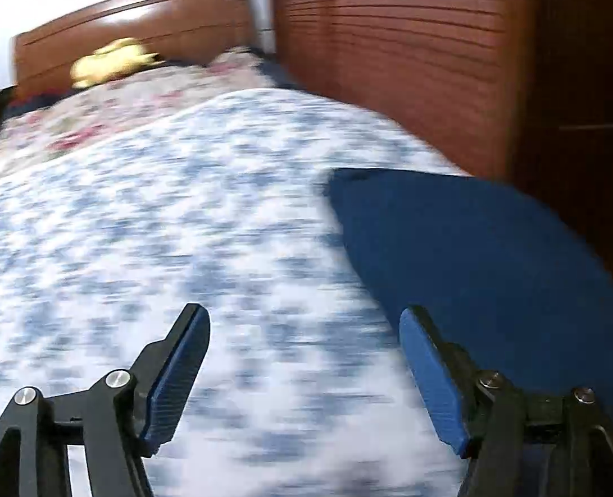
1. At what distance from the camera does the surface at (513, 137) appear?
It's 42.0 cm away.
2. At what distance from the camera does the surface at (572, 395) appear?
It's 6.5 cm away.
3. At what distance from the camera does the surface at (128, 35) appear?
It's 157.9 cm away.
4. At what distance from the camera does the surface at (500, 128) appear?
It's 42.7 cm away.
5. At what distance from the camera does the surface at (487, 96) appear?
It's 43.1 cm away.
